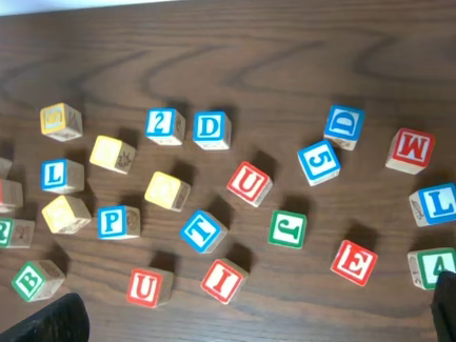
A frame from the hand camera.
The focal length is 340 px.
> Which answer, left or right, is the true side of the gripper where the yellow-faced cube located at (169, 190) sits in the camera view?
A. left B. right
A.
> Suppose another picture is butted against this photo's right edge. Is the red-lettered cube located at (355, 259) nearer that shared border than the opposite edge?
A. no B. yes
B.
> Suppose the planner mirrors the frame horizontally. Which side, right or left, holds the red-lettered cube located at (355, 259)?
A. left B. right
A.
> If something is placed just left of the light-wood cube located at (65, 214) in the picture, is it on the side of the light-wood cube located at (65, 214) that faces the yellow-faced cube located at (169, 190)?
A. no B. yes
A.
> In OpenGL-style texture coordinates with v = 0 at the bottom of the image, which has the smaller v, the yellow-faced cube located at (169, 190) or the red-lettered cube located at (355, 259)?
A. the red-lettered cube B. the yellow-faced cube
A.
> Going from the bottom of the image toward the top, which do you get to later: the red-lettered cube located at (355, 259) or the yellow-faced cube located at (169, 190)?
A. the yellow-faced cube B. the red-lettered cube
A.
